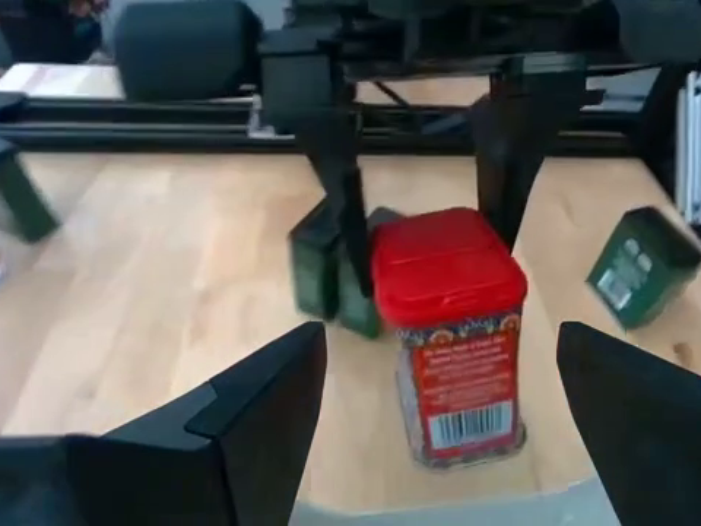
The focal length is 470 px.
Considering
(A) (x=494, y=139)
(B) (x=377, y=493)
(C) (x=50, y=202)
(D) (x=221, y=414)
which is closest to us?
(D) (x=221, y=414)

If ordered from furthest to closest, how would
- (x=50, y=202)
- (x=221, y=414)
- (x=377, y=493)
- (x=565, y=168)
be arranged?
(x=565, y=168), (x=50, y=202), (x=377, y=493), (x=221, y=414)

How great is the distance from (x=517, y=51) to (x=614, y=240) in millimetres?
251

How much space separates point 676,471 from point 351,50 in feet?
0.462

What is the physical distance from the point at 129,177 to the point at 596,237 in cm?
45.3

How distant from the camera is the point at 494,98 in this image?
7.06 inches

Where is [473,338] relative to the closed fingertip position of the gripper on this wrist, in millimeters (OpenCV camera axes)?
(18, 4, 39)

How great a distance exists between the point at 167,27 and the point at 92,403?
268 millimetres

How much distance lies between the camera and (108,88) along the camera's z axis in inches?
22.60

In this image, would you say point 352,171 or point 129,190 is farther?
point 129,190

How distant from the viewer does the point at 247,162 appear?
0.495m

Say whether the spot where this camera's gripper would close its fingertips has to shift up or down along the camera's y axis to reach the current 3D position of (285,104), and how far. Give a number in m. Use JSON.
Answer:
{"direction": "up", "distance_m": 0.069}

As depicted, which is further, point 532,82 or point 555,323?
point 555,323

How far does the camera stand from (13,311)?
369 mm

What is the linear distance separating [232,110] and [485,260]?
0.446 m

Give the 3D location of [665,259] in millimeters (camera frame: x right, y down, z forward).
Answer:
(221, -3, 311)

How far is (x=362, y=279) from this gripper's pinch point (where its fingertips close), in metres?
0.079

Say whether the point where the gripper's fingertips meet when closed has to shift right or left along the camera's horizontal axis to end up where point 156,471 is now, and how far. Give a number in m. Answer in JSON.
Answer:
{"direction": "left", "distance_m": 0.039}

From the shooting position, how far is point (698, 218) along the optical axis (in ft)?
1.470

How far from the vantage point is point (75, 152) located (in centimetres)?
50.0

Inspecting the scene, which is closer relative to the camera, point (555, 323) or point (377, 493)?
point (377, 493)

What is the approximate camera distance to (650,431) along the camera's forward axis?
6.9cm

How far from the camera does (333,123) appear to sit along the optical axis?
149mm

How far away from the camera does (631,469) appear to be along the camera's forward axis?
0.243 feet

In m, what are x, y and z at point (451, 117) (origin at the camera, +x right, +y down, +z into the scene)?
(0.111, -0.158, 0.506)

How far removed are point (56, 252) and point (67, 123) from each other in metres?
0.175

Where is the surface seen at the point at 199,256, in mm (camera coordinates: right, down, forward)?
(-125, -5, 409)
